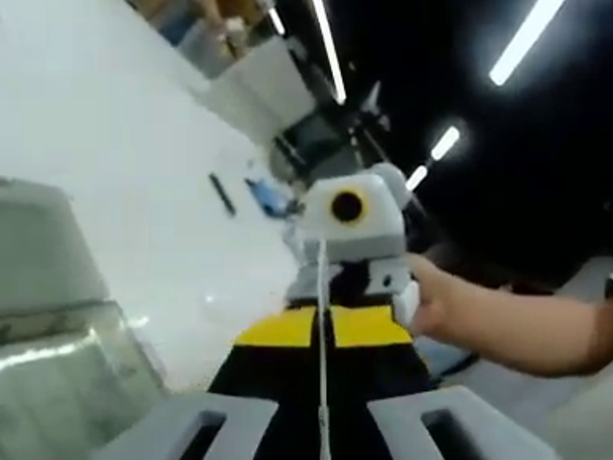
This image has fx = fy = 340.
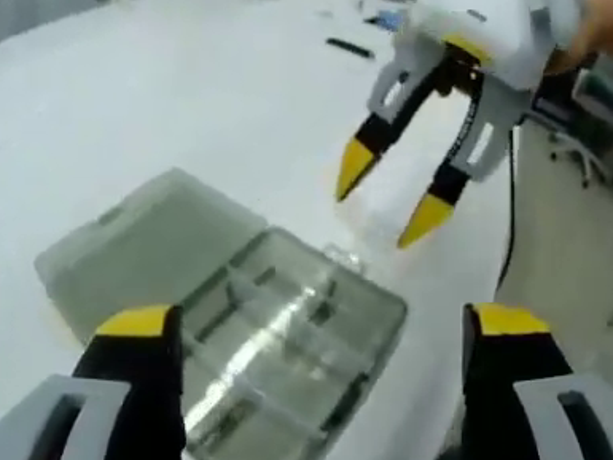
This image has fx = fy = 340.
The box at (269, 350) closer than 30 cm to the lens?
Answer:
yes
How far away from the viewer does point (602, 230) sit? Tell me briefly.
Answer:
Measured from the camera, point (602, 230) is 161 cm away.
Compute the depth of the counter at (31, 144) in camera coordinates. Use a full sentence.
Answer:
As far as I can tell, the counter at (31, 144) is 32 cm from the camera.
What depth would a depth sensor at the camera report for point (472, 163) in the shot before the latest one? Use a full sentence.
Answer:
Seen from the camera, point (472, 163) in the shot before the latest one lies at a depth of 429 cm.
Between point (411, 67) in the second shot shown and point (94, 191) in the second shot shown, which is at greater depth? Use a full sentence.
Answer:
Comparing point (411, 67) in the second shot shown with point (94, 191) in the second shot shown, the object at greater depth is point (94, 191) in the second shot shown.
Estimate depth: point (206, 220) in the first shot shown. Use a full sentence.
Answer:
The distance from the camera to point (206, 220) in the first shot shown is 64 cm.
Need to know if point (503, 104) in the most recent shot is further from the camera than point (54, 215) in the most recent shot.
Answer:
no
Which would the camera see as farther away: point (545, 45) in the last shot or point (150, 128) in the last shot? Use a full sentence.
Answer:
From the camera's viewpoint, the farther of point (545, 45) in the last shot and point (150, 128) in the last shot is point (150, 128) in the last shot.
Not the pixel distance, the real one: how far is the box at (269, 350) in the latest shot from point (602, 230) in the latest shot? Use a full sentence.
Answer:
Measured point to point, the box at (269, 350) in the latest shot and point (602, 230) in the latest shot are 240 cm apart.
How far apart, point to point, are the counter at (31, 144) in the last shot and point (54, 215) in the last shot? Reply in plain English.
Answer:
Straight-line distance, the counter at (31, 144) in the last shot to point (54, 215) in the last shot: 15 cm.
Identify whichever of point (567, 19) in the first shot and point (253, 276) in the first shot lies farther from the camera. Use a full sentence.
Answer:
Between point (567, 19) in the first shot and point (253, 276) in the first shot, the object deeper in the scene is point (567, 19) in the first shot.
